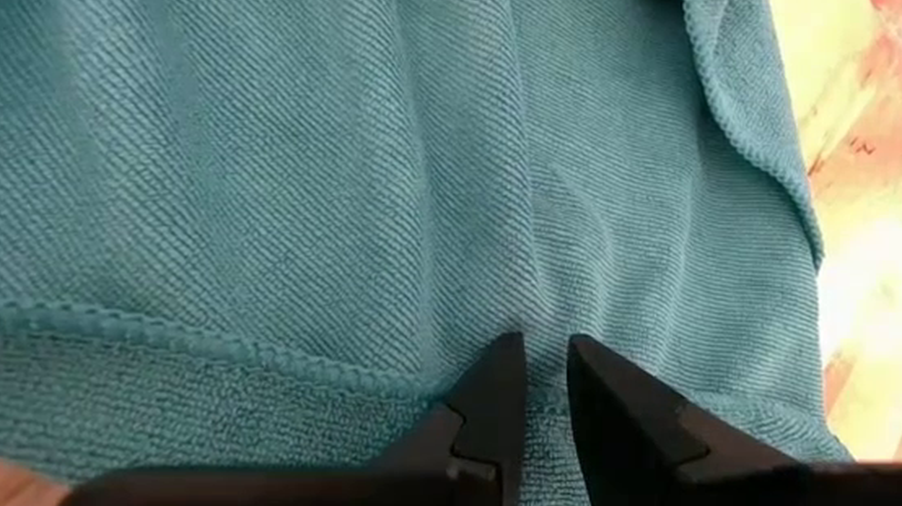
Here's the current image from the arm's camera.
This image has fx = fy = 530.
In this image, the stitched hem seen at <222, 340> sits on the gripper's left.
